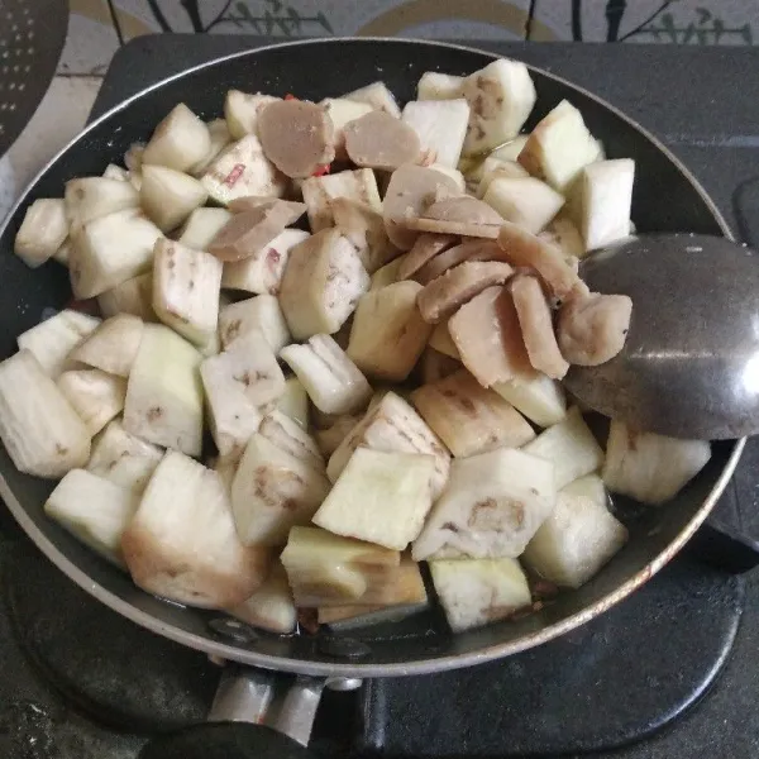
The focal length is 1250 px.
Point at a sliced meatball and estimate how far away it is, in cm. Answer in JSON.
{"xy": [538, 327], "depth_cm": 38.4}
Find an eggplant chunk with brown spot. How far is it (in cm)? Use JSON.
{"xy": [190, 539], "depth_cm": 38.7}
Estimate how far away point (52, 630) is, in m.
0.419
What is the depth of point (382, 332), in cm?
41.5
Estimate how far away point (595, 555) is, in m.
0.405
